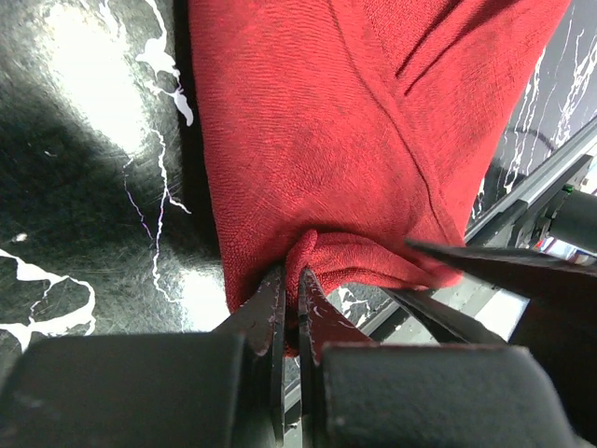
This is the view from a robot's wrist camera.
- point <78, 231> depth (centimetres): 11.0
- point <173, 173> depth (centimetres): 12.2
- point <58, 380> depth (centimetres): 3.1
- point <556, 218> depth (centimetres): 42.6
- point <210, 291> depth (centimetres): 15.4
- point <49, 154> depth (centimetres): 9.7
